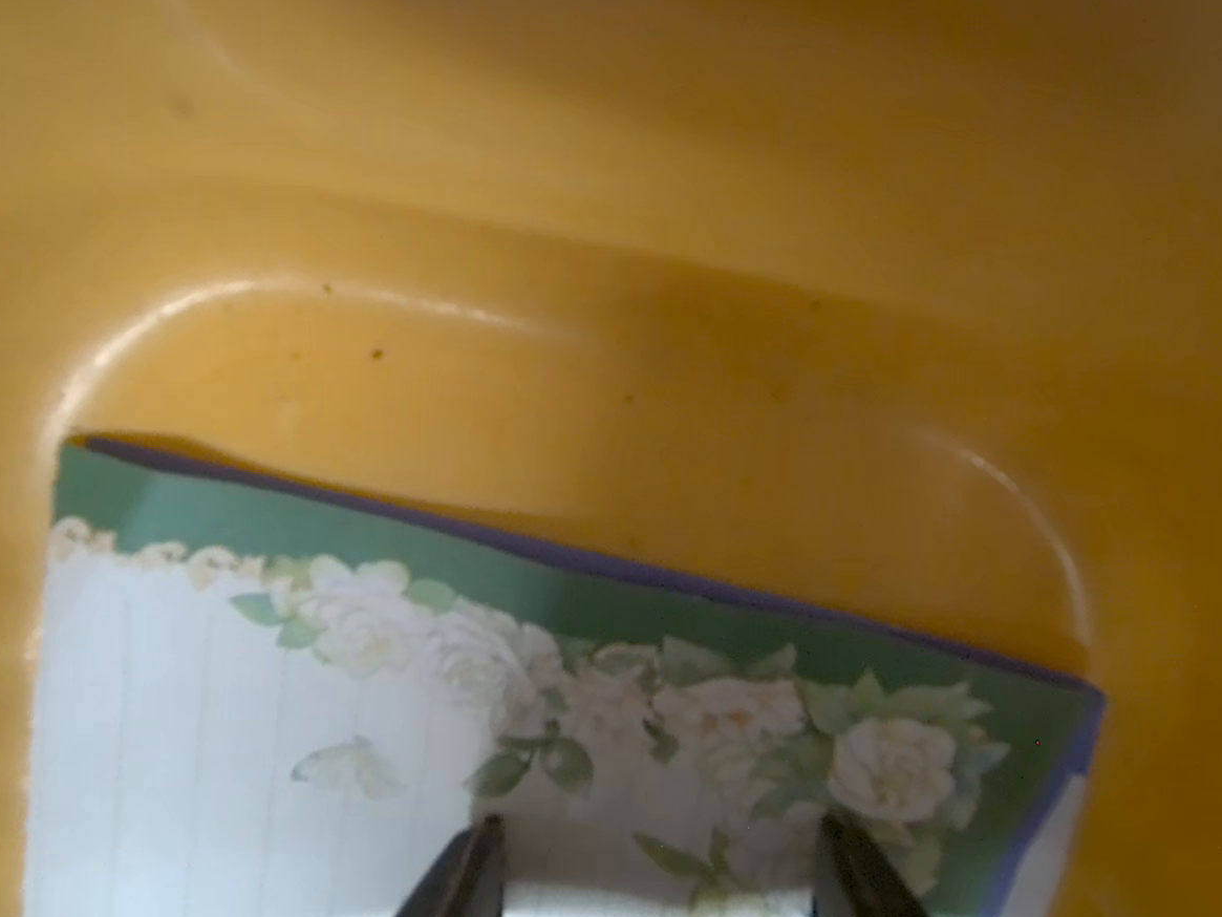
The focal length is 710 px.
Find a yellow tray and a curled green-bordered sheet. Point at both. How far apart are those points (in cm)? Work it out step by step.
Yellow tray: pixel (910, 360), depth ≈ 8.1 cm
Curled green-bordered sheet: pixel (330, 675), depth ≈ 8.4 cm
Difference across the image ≈ 7.6 cm
Depth difference = 8.4 − 8.1 = 0.3 cm
Straight-line distance = √(difference across the image² + depth difference²) = √(7.6² + 0.3²) = 7.6 cm
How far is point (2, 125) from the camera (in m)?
0.07
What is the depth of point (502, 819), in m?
0.09
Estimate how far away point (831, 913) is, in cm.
8.8
